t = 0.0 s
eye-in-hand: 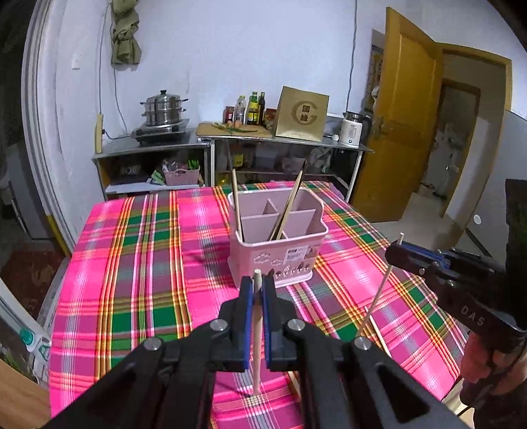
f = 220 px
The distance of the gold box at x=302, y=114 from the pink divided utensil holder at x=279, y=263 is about 108 cm.
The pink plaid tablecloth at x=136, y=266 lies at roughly 35 cm from the camera.
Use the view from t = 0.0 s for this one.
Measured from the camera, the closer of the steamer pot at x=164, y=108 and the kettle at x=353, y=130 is the steamer pot.
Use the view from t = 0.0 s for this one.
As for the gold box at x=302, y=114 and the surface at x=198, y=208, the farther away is the gold box at x=302, y=114.
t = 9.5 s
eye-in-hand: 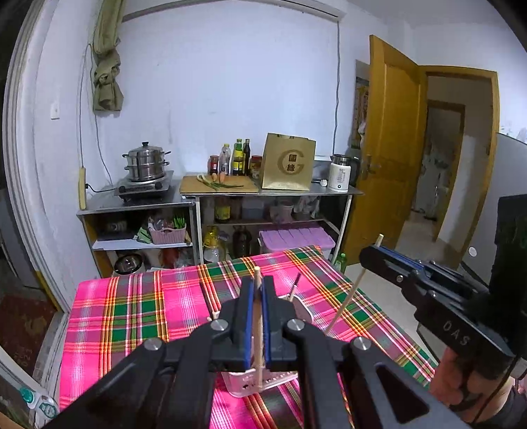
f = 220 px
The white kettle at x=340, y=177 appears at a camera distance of 131 cm.
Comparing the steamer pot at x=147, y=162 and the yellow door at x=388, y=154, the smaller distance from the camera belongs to the steamer pot.
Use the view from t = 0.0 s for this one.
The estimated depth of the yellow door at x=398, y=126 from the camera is 138 cm.
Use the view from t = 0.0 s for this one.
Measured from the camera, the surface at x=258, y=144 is 153 cm away.
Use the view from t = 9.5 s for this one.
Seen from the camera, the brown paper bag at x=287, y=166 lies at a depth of 119 cm.
